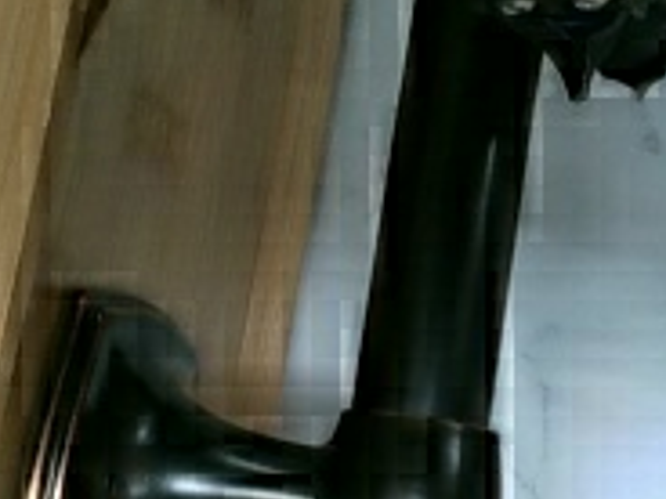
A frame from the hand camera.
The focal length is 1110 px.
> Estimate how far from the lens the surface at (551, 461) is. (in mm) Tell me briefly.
Depth: 218 mm.
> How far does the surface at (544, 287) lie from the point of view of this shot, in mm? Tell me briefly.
About 227 mm.
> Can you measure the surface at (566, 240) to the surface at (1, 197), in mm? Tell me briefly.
Approximately 138 mm.
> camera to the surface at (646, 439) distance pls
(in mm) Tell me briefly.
214 mm from the camera.
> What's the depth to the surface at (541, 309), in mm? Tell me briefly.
Approximately 226 mm.
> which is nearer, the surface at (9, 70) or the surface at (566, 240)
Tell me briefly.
I'd say the surface at (9, 70).
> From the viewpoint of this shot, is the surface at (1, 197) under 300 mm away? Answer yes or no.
yes
